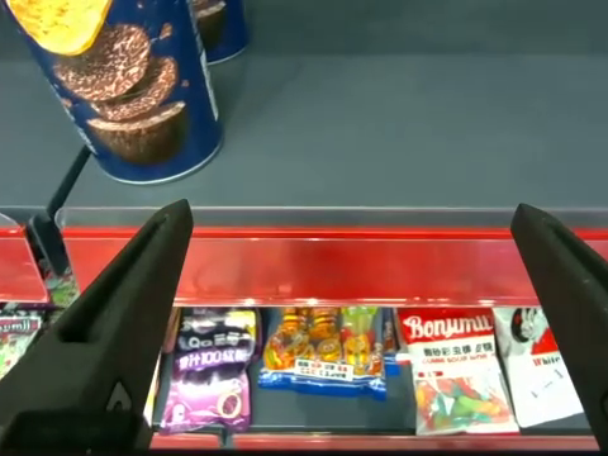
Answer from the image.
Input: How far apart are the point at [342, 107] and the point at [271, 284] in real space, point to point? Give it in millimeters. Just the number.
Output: 111
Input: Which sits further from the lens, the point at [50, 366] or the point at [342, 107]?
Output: point at [342, 107]
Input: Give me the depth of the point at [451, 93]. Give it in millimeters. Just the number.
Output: 240
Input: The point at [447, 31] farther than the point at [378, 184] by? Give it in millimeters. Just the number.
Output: 96
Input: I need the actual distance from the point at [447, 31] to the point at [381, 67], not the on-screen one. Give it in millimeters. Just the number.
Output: 70
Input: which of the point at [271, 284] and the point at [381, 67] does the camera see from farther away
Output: point at [381, 67]
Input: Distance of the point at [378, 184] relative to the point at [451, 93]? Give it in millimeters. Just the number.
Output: 91
